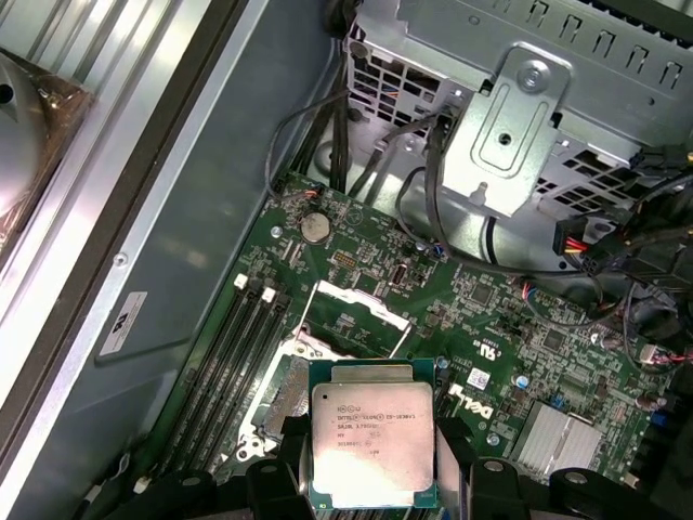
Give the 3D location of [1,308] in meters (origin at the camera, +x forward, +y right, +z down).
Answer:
(0.317, -0.258, 0.032)

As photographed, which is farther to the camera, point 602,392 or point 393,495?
point 602,392

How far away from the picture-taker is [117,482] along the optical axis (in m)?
0.276

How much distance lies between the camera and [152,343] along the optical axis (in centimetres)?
22.7

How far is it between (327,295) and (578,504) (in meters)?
0.213

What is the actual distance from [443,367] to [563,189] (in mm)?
143

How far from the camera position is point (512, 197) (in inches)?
8.53

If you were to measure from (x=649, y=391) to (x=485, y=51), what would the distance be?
0.815ft

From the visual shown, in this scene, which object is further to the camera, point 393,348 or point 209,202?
point 393,348

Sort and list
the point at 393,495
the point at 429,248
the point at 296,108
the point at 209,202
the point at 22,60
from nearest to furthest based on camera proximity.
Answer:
the point at 393,495 → the point at 209,202 → the point at 296,108 → the point at 429,248 → the point at 22,60

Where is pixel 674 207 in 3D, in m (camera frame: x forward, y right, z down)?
(0.219, 0.169, -0.030)

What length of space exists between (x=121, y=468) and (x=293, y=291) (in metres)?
0.156

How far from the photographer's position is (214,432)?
0.290 metres

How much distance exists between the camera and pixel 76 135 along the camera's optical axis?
0.326 m

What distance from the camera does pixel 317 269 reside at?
0.975 ft

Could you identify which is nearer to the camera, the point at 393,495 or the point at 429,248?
the point at 393,495

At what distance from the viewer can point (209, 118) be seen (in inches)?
6.10

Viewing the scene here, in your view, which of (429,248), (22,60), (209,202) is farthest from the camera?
(22,60)

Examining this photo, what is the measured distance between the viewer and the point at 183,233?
0.642 ft

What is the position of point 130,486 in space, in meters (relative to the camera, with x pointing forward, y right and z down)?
(0.288, -0.147, 0.150)

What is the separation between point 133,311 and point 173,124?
3.40 inches

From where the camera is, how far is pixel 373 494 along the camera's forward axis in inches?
5.69

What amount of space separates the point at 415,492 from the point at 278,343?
0.165 metres
